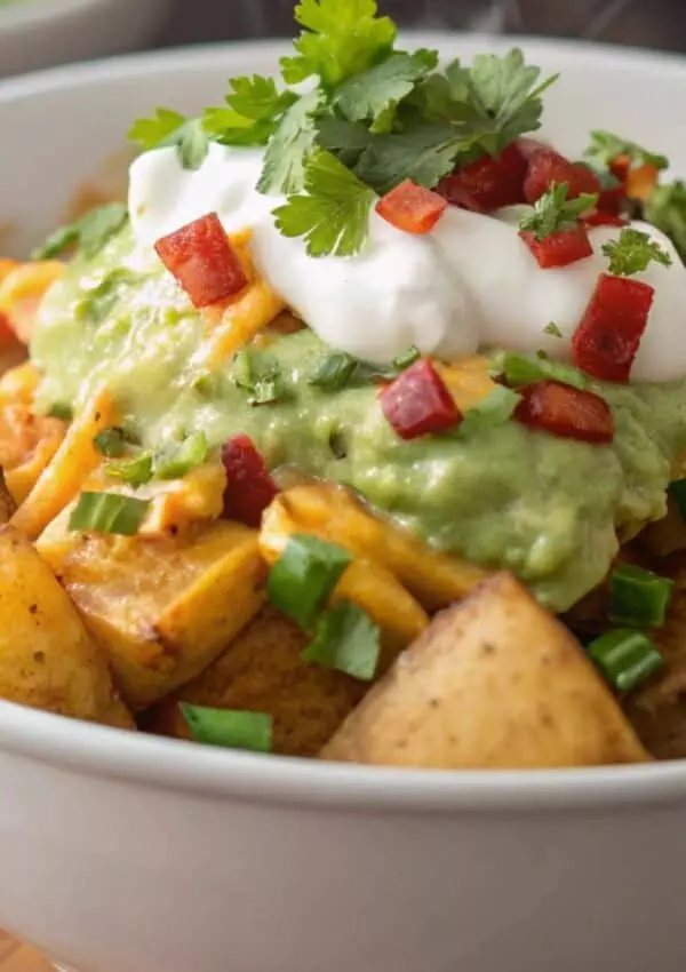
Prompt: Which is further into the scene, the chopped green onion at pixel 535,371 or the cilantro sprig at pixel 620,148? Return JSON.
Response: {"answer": "cilantro sprig"}

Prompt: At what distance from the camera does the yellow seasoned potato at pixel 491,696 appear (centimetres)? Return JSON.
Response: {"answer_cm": 26.7}

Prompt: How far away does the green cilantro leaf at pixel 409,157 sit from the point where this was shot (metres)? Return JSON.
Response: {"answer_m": 0.328}

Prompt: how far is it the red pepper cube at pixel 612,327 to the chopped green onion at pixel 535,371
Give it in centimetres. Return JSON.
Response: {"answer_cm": 1.7}

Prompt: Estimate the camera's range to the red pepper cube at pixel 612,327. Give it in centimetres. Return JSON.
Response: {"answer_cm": 31.2}

